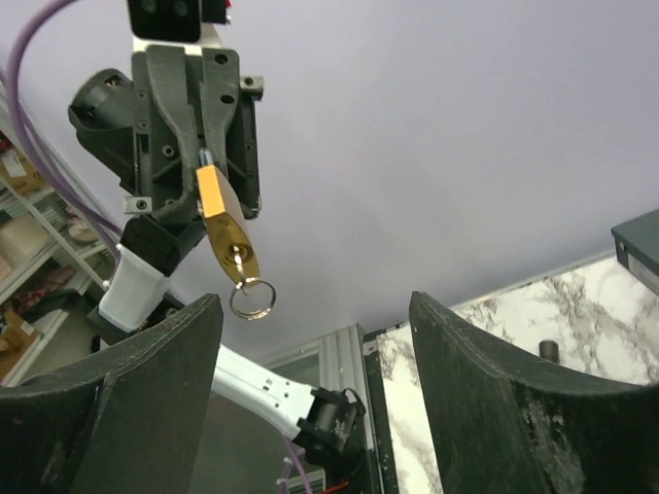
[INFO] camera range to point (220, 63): 240 mm
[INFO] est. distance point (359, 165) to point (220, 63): 452 mm
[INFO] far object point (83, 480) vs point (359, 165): point (359, 165)
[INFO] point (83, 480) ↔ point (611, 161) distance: 832 mm
